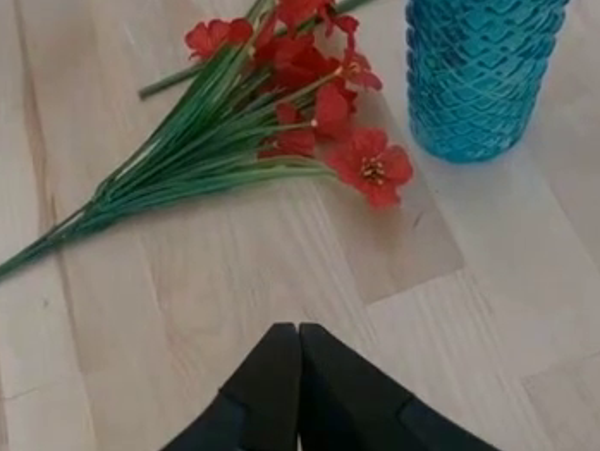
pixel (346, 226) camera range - 26.8 centimetres.
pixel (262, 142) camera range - 28.4 centimetres.
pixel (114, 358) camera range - 26.6 centimetres.
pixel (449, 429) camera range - 6.7 centimetres.
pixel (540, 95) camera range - 27.3 centimetres.
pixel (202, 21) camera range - 32.9 centimetres.
